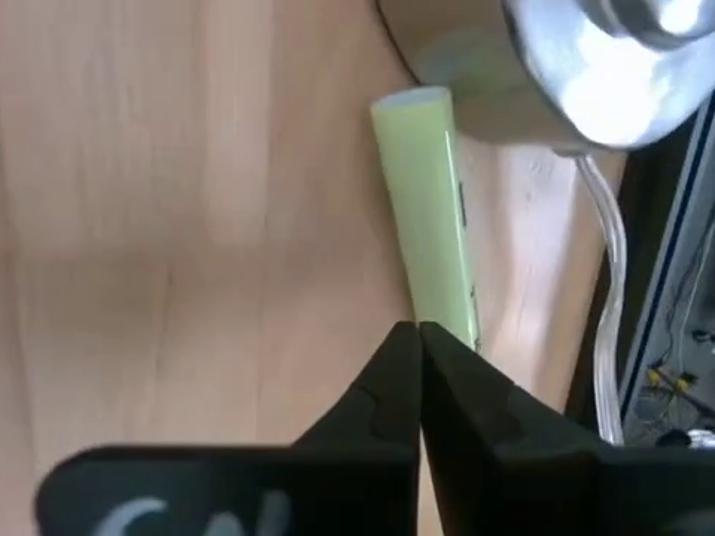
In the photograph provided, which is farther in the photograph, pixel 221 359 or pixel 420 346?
pixel 221 359

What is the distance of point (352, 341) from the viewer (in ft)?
0.486

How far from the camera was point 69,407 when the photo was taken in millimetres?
105

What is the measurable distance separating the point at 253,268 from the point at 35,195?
1.92 inches

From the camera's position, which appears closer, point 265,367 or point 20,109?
point 20,109

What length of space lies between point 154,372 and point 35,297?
0.031 m

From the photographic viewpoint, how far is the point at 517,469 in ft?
0.155

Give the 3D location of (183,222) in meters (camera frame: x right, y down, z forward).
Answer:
(-0.039, -0.010, 0.110)

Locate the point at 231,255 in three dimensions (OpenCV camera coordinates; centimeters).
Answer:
(-3.1, -0.3, 11.8)

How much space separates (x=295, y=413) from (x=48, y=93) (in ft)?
0.328

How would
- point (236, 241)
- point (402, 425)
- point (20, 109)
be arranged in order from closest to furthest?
1. point (402, 425)
2. point (20, 109)
3. point (236, 241)

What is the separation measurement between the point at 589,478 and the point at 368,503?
0.016 metres

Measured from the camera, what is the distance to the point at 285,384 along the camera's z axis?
0.451ft

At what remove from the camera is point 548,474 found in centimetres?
4.1

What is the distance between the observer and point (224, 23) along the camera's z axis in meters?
0.104

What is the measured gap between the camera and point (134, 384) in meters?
0.112

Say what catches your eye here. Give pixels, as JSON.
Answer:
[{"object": "pale yellow-green marker", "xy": [429, 216]}]

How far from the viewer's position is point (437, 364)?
0.263ft
